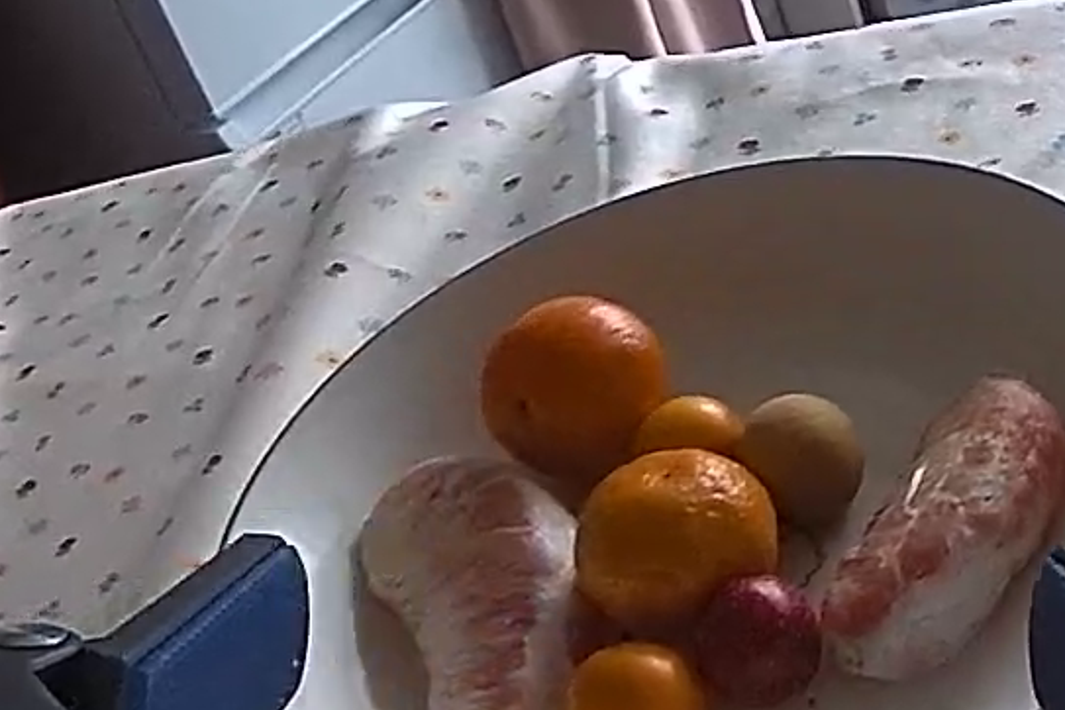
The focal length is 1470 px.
Q: Suppose the image is rotated 180 degrees. Which of the kiwi at <799, 440> or the dark red fruit at <754, 640> would end up nearer the bottom edge?
A: the kiwi
Q: If the camera rolled a full turn around its lens axis, which side of the image would the dark red fruit at <754, 640> be on, left or right?
A: right
